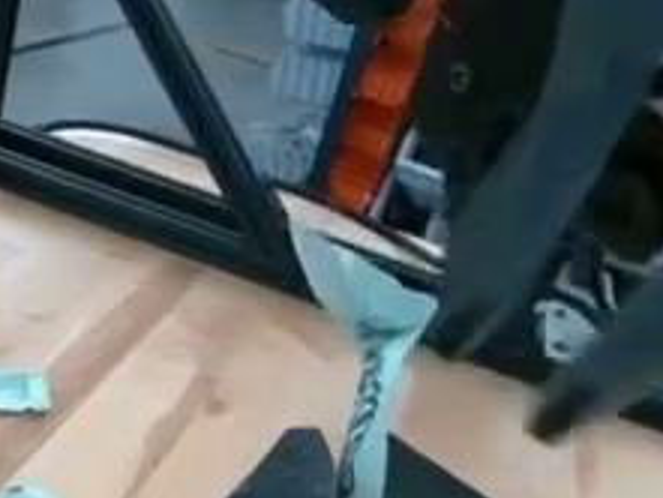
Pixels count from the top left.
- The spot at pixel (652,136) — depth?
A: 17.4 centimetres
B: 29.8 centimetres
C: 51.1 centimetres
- A
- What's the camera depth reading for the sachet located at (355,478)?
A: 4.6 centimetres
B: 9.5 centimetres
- B
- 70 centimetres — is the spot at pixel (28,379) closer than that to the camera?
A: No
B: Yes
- B
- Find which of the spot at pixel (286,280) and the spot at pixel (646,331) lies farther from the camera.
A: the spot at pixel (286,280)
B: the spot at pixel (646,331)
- A
